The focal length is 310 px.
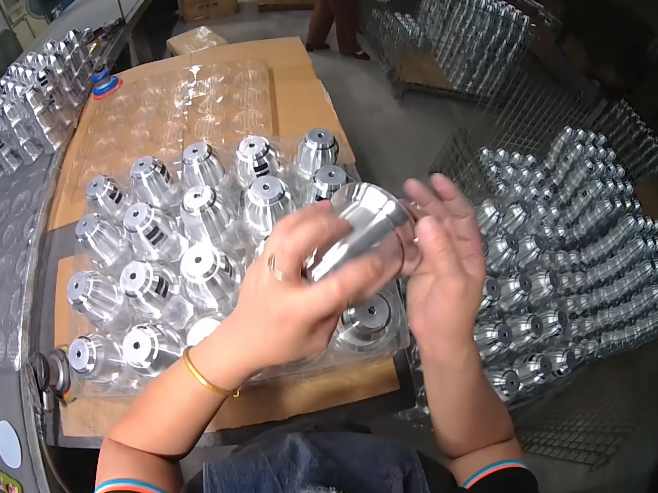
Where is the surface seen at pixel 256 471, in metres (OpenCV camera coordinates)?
(-0.056, 0.176, 0.194)

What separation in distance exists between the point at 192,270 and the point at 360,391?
346 mm

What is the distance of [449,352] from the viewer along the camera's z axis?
0.749 feet

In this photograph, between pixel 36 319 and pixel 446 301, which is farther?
pixel 36 319

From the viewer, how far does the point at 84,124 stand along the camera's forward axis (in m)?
0.724

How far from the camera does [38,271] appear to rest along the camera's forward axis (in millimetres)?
516

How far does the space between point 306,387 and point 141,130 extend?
0.777 meters

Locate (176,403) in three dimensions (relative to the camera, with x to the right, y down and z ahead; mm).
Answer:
(-133, 136, 224)

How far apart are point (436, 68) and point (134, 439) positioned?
3137 mm

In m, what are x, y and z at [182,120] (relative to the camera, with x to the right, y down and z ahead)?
(-0.389, -0.356, 0.734)

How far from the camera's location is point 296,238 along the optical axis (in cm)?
18.6

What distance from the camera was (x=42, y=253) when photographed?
0.544 meters

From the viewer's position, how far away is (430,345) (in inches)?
9.40

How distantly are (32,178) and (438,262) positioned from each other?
107.5cm

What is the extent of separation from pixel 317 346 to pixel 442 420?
0.164m

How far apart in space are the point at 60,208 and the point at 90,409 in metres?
0.521

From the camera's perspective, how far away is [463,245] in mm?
232

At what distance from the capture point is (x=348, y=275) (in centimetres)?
18.6

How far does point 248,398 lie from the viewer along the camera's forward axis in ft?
1.527
